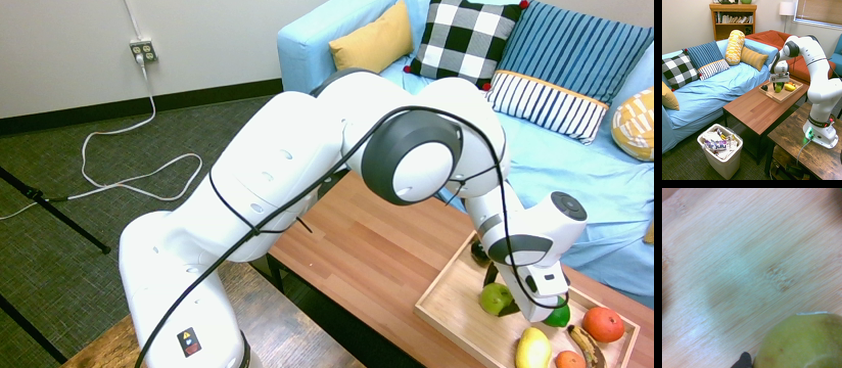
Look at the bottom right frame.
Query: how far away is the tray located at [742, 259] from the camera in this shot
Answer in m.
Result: 0.146 m
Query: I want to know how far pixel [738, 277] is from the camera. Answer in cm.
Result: 14.7 cm
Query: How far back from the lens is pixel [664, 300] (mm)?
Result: 149 mm
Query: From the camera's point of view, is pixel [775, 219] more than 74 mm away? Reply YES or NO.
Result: YES
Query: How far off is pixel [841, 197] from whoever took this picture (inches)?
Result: 5.6 in
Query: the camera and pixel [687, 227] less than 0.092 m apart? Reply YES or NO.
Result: NO
